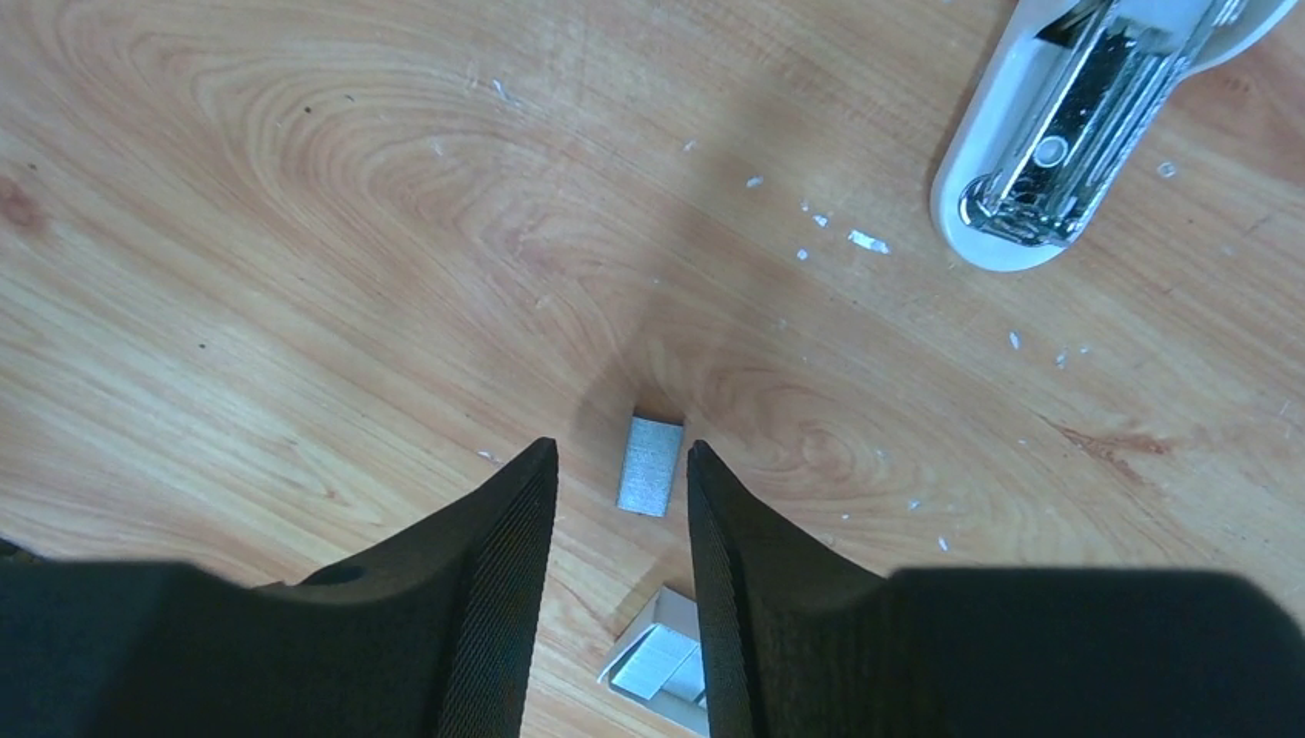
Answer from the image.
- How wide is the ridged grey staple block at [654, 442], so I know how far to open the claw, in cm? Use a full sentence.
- The width across the ridged grey staple block at [654, 442] works out to 1.2 cm.
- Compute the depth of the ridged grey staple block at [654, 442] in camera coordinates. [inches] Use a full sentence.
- The estimated depth of the ridged grey staple block at [654, 442] from the camera is 6.1 in.
